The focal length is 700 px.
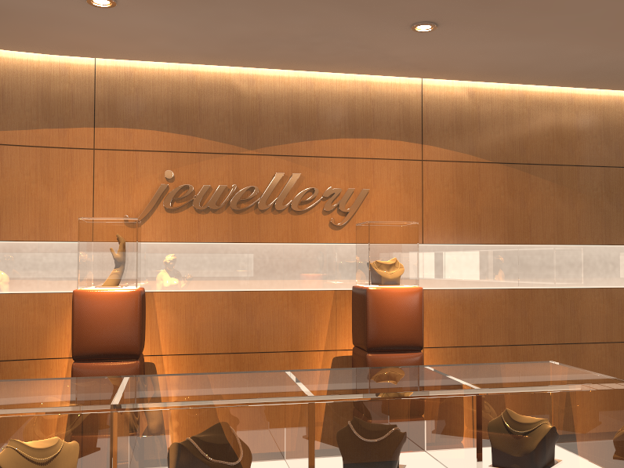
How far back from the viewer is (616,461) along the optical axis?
2591 millimetres

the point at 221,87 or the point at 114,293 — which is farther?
the point at 221,87

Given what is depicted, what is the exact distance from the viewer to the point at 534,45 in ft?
16.9

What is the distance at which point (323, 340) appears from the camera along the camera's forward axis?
594cm

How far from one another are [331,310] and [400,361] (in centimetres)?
95

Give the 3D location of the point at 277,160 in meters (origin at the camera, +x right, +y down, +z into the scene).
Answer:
(-0.29, -0.63, 5.94)

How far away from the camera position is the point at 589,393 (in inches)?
102

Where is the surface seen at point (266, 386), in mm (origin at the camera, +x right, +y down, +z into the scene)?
(-166, 564, 2573)

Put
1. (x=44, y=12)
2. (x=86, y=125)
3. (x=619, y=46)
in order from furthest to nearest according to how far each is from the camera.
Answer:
(x=86, y=125) → (x=619, y=46) → (x=44, y=12)

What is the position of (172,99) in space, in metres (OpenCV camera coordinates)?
(-1.15, -1.11, 5.80)

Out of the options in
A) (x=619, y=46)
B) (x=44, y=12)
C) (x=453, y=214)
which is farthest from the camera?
(x=453, y=214)

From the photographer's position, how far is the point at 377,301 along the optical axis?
5.20m

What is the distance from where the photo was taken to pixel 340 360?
19.6 ft

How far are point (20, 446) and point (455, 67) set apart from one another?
4.61m

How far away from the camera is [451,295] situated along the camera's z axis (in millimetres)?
6174

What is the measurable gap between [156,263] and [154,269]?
0.05 metres

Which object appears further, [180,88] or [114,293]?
[180,88]

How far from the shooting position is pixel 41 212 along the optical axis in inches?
218

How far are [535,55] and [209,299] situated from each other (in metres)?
3.26

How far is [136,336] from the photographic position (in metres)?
4.88

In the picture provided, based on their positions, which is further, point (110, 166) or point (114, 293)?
point (110, 166)

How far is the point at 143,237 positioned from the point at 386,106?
2.37 meters

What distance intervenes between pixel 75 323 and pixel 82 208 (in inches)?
46.3
